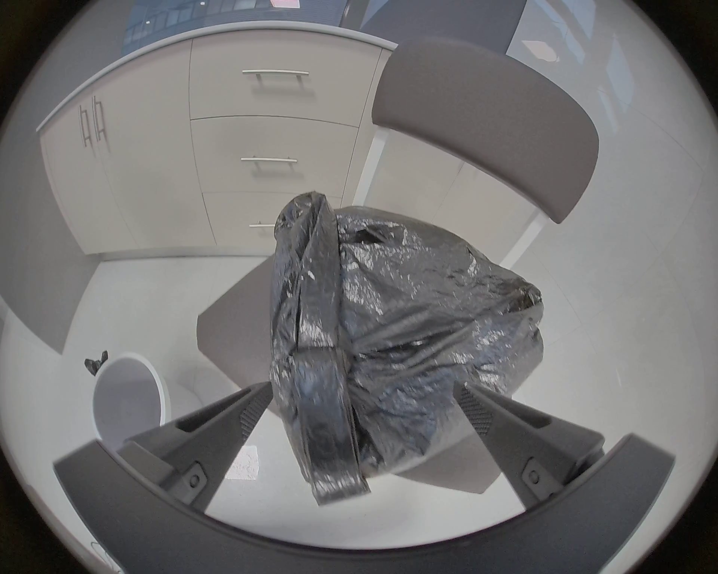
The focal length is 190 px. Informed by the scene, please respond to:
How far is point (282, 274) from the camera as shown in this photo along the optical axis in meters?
0.172

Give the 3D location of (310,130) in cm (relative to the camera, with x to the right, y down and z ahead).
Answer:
(-12.0, -39.7, 39.9)

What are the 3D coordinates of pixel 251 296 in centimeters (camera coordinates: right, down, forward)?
(-11.0, 0.9, 18.4)

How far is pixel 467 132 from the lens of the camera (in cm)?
21.7

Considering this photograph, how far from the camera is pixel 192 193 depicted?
43.7cm

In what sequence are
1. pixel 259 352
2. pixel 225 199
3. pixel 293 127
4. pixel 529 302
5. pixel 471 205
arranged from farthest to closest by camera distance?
pixel 471 205, pixel 225 199, pixel 293 127, pixel 529 302, pixel 259 352

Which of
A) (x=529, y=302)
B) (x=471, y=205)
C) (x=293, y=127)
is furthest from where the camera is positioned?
(x=471, y=205)

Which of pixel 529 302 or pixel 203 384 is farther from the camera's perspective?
pixel 203 384

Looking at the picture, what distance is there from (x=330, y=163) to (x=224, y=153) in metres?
0.295

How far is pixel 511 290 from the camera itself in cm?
22.8

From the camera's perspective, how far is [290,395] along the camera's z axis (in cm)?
11.2

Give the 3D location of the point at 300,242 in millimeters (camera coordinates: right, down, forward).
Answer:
(-56, -45, 184)

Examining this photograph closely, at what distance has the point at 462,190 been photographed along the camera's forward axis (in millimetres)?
605

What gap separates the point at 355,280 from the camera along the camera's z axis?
19.8 cm

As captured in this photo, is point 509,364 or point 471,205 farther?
point 471,205

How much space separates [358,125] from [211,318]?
532mm

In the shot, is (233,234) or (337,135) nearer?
(337,135)

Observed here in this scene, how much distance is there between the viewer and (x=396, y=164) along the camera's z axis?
0.513 m

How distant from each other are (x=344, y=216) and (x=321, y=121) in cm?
36.6

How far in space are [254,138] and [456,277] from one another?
55.3 centimetres

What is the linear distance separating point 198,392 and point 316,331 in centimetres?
58.3

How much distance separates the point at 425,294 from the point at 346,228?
0.120 meters

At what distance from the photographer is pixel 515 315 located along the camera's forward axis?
0.608 ft
